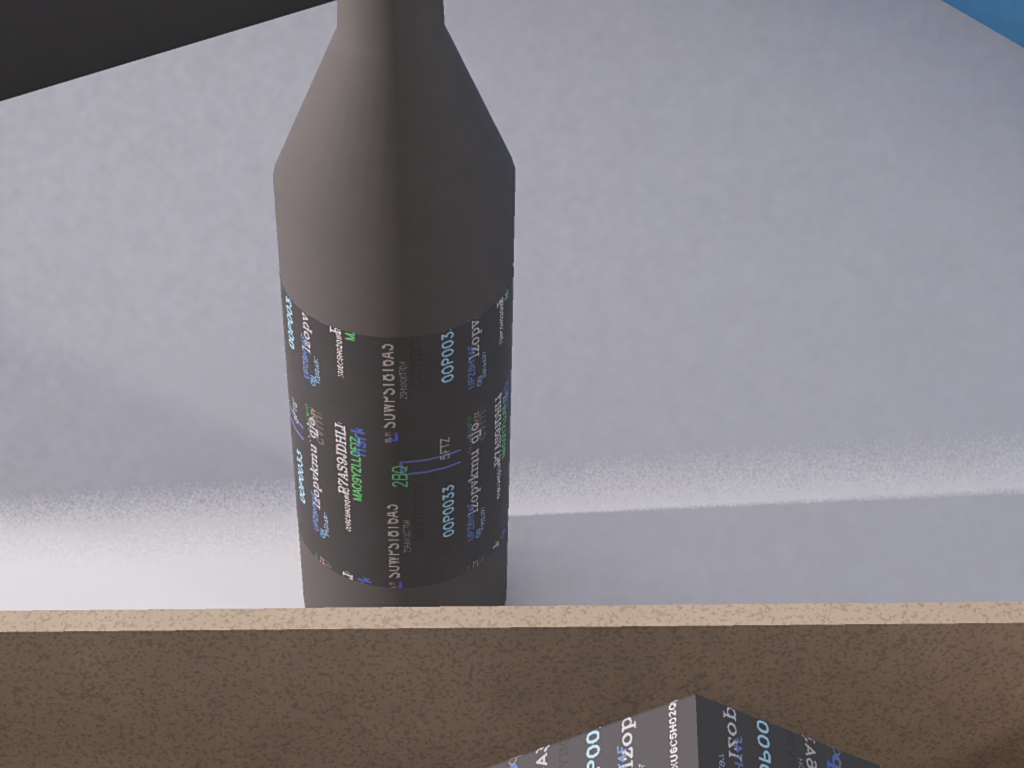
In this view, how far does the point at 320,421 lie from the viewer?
0.637 m

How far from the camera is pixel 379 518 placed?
2.143ft

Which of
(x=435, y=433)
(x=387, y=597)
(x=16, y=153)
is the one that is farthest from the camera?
(x=16, y=153)

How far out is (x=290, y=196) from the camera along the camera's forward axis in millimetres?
592

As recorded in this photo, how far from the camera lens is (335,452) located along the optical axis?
2.104ft

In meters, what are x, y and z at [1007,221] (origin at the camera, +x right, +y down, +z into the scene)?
(0.235, -0.077, 0.923)

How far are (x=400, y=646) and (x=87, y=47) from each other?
60.2 centimetres

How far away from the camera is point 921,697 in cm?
50.3

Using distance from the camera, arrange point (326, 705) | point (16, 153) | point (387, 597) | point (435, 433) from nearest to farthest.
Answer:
point (326, 705)
point (435, 433)
point (387, 597)
point (16, 153)

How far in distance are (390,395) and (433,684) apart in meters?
0.145

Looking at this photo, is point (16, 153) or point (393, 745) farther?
point (16, 153)

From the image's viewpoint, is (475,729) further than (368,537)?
No

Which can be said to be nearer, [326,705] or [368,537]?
[326,705]

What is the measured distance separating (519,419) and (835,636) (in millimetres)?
331

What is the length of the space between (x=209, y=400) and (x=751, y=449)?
0.225 metres

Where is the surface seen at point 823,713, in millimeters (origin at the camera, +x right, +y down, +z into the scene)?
(81, 86, 506)

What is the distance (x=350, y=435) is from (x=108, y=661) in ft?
0.535

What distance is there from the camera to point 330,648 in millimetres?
485

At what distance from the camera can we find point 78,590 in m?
0.725

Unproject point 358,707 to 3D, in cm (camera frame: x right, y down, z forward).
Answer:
(-3.9, 8.3, 50.0)

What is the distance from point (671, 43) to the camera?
1.049m

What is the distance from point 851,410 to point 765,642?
0.339 meters

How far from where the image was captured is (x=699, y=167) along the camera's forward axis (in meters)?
0.955
